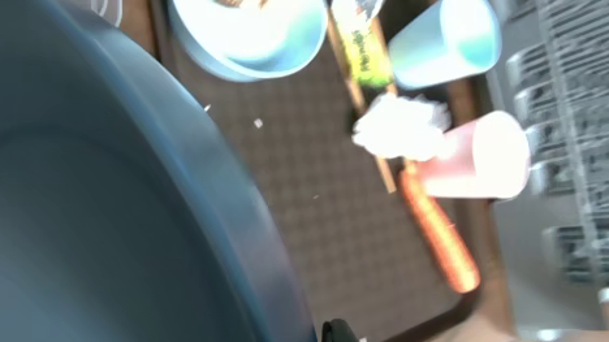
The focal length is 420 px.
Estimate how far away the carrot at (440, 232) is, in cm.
41.7
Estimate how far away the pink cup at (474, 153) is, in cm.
36.5
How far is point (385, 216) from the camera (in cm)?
40.2
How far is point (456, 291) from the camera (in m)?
0.443
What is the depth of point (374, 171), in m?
0.400
